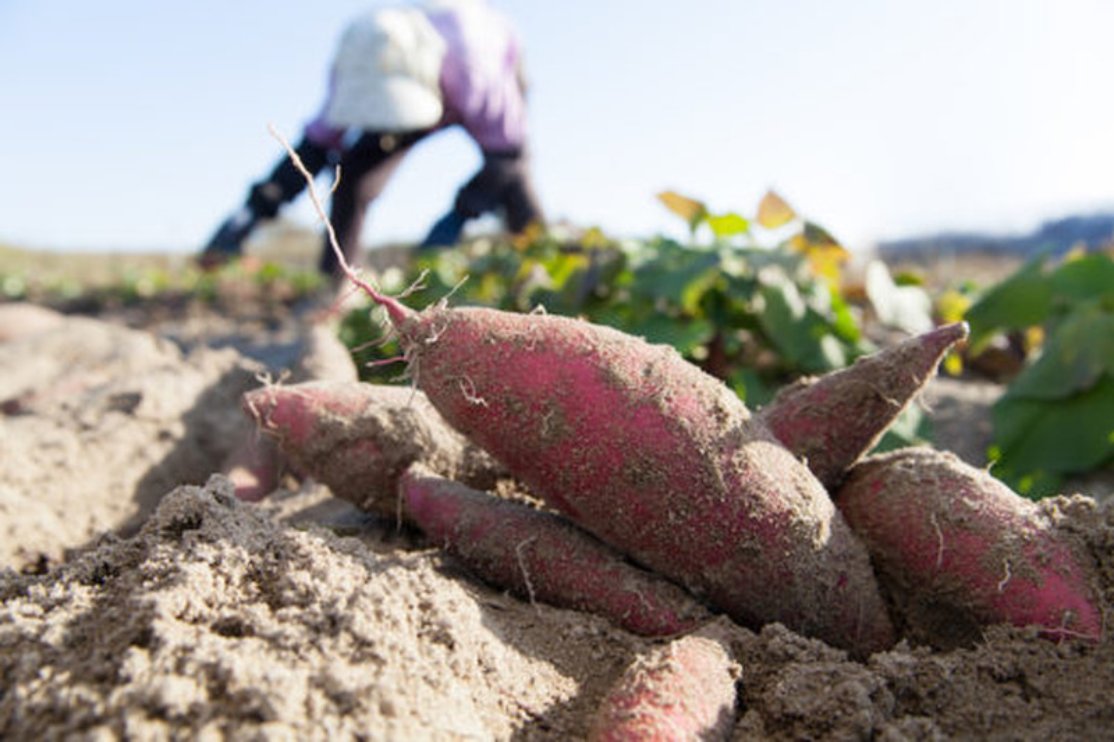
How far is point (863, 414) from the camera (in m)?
0.368
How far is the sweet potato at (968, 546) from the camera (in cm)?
34.0
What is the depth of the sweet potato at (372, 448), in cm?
41.3
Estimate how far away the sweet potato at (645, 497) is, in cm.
33.1
